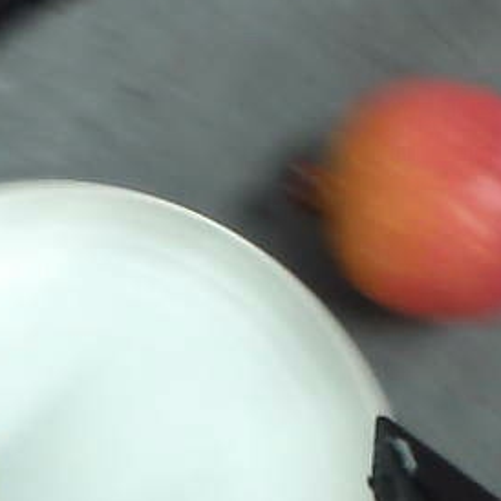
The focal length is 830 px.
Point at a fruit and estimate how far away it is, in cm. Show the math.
Location: (441, 180)
Endpoints: (440, 79), (440, 319)
Size in the image = 319 - 79 = 240 px
Actual size ≈ 8.0 cm
Depth = focal length · actual size / size in the image = 830 · 8.0 / 240 = 27.7 cm
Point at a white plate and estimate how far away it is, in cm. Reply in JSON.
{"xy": [169, 399], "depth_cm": 28.7}
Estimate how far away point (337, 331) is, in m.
0.288
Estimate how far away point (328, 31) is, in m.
0.364
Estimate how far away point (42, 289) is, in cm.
29.4
